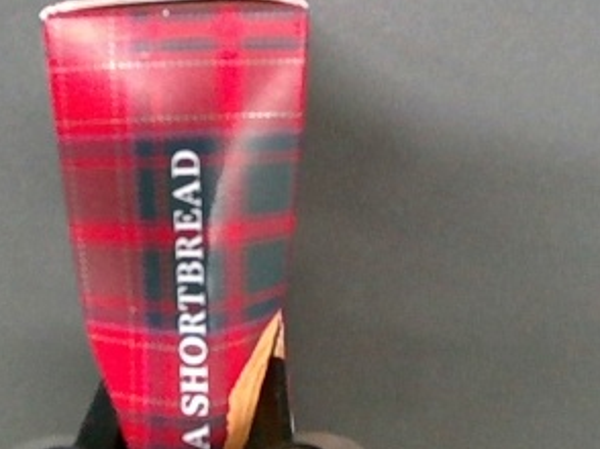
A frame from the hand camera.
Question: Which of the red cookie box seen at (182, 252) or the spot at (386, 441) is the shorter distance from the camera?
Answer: the red cookie box seen at (182, 252)

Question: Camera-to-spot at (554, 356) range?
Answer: roughly 255 mm

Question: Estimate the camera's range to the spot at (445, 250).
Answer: roughly 242 mm

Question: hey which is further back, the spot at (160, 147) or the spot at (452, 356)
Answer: the spot at (452, 356)

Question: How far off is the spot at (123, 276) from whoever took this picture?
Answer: roughly 120 mm

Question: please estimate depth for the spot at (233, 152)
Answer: roughly 115 mm

